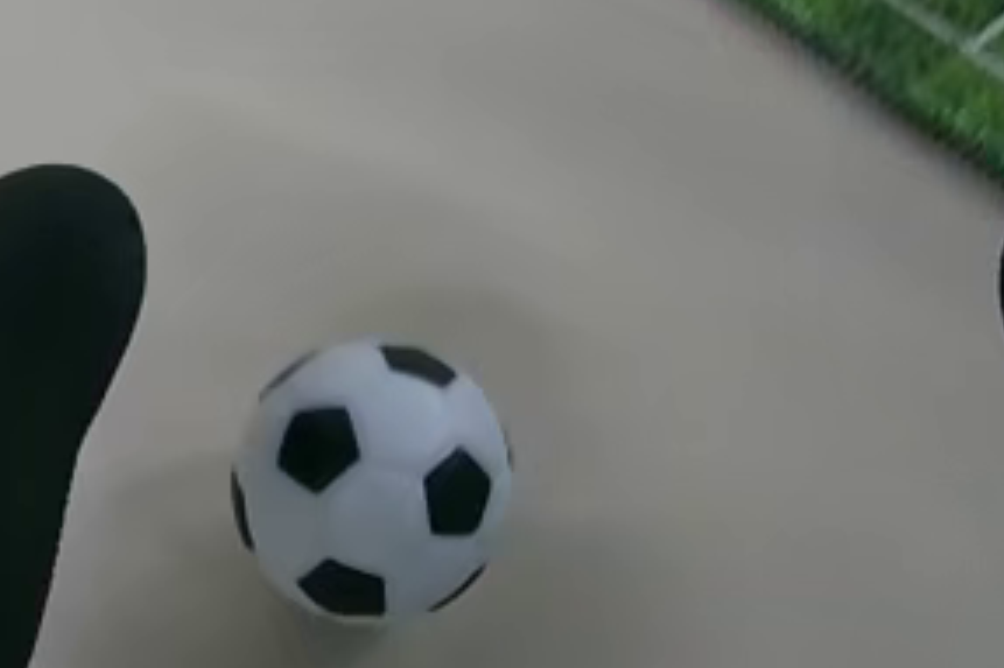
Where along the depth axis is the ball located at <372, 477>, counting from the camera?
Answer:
Looks like 10.4 cm.
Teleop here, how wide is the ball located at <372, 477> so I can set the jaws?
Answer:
I'd estimate 2.1 cm.
